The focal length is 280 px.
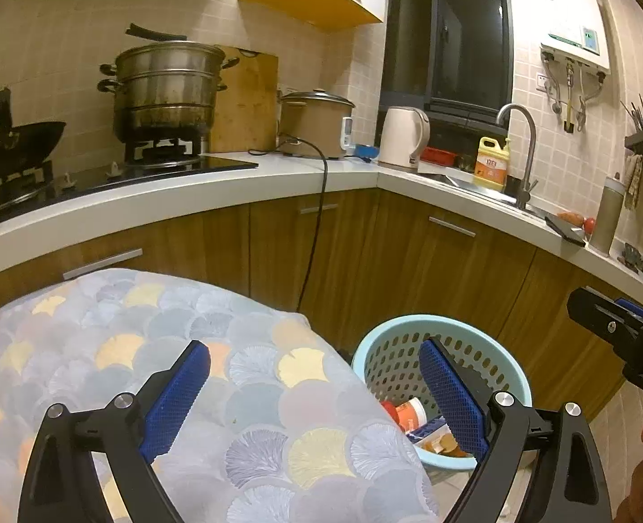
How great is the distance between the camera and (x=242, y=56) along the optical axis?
2.718 ft

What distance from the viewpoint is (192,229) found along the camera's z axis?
441mm

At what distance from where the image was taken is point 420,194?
0.728 meters

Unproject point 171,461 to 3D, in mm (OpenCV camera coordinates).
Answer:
(-105, 141, 137)

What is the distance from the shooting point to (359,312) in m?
1.007

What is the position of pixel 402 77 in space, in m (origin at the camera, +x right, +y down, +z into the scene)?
(0.452, -1.013, 1.233)

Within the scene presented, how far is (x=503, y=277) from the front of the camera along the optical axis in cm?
62.6

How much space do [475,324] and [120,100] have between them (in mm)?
1112

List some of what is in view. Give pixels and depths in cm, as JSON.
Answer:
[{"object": "fan-patterned cloth", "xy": [145, 329], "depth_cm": 24.2}]

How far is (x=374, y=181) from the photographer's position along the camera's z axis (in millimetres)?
800

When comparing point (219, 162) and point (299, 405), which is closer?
point (299, 405)

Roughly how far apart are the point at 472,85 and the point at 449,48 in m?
0.253

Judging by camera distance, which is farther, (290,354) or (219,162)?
(219,162)

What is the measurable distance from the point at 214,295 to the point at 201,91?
1.671ft

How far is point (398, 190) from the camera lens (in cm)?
77.3

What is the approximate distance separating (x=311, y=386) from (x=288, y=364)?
0.104 ft

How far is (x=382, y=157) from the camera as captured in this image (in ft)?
3.161

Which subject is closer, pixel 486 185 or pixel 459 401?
pixel 459 401
